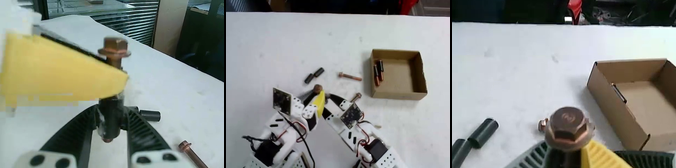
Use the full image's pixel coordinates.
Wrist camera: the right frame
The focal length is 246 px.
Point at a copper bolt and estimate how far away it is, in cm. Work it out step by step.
Pixel: (568, 130)
Edge pixels: (553, 113), (581, 147)
Size in pixels = sqrt((581 - 553)**2 + (147 - 113)**2) = 44 px
Actual size ~ 2.0 cm
Distance = focal length * actual size / size in pixels = 246 * 2.0 / 44 = 11.2 cm
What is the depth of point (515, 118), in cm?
31.8
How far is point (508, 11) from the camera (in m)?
0.68
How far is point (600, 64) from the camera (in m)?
0.38
